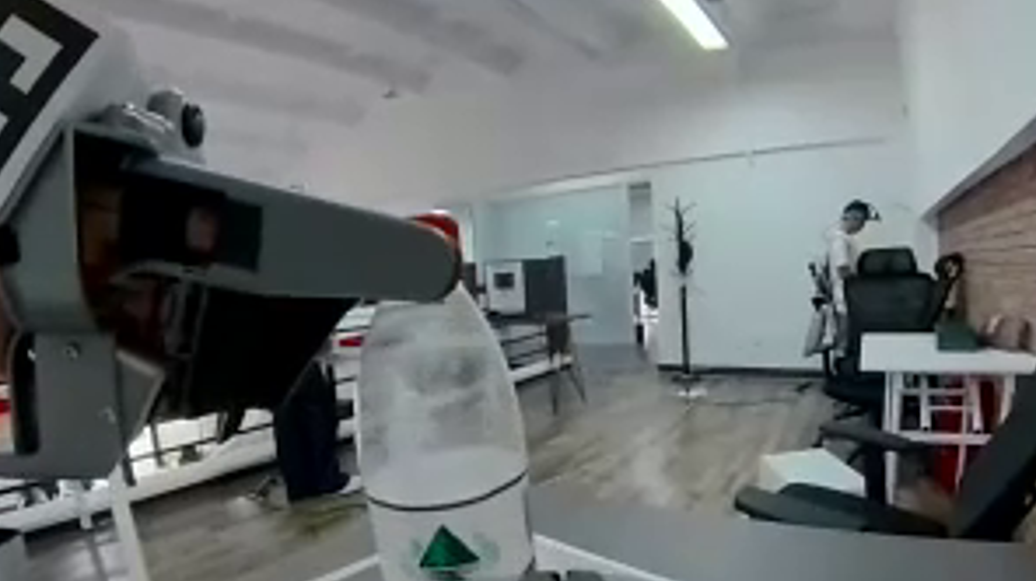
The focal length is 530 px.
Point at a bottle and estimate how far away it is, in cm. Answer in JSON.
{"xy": [442, 442], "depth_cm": 18.1}
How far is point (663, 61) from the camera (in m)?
4.988
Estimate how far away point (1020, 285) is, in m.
1.609
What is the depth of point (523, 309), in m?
4.208
